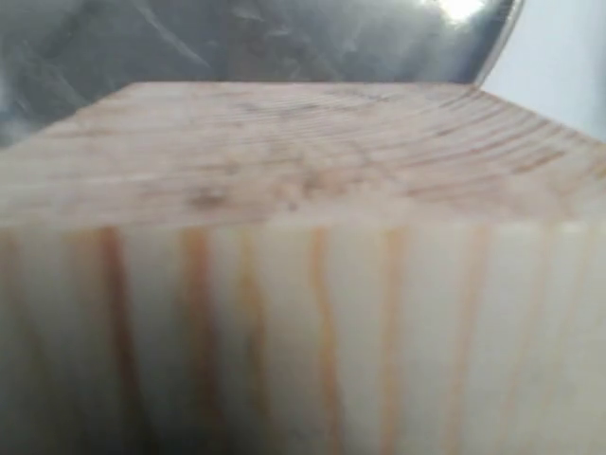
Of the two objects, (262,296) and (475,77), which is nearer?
(262,296)

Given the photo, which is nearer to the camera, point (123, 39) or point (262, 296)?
point (262, 296)

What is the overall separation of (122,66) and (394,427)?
0.622ft

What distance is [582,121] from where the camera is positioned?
8.01 inches

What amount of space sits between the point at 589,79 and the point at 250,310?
209mm

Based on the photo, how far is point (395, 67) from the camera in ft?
0.638

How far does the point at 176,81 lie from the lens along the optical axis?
0.198m

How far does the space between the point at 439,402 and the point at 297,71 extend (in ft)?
0.550

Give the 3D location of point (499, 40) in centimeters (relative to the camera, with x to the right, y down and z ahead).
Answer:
(8.0, -6.7, 18.9)

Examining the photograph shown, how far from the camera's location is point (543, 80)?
199mm

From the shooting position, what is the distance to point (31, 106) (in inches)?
7.92

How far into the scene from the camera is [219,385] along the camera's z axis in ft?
0.150

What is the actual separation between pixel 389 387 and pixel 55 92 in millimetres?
201

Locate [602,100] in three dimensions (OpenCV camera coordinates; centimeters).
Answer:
(12.8, -4.5, 20.1)

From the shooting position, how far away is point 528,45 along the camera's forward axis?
195 millimetres

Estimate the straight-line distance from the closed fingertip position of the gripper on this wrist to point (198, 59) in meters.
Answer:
0.128

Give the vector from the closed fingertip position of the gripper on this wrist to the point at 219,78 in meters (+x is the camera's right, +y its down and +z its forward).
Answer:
(-0.036, -0.086, 0.078)

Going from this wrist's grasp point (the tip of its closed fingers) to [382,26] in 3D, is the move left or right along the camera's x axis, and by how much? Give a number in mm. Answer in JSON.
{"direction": "right", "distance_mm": 31}

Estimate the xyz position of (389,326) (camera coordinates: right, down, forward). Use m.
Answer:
(0.009, 0.012, 0.046)

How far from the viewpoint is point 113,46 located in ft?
0.640

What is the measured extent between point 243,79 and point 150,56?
0.130 feet

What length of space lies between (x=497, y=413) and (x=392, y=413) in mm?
11

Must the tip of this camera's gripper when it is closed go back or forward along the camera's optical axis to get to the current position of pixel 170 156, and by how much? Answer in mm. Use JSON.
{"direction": "back", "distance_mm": 60}

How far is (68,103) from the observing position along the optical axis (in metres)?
0.201
